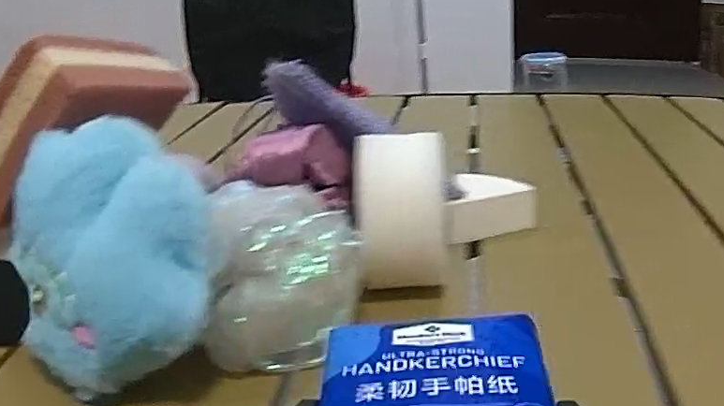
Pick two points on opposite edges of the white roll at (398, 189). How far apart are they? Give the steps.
Real span ≈ 5.7 cm
Opposite edges: (397, 134), (400, 287)
Span in the image = √((400 − 397)² + (287 − 134)²) = 153 px
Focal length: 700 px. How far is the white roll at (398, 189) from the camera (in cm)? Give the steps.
Depth = focal length × real span / span in the image = 700 × 5.7 / 153 = 26.1 cm
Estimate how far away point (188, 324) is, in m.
0.20
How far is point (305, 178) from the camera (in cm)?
27.4
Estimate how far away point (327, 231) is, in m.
0.22
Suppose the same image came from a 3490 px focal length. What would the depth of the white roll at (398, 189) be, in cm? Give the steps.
Depth = focal length × real span / span in the image = 3490 × 5.7 / 153 = 130.0 cm
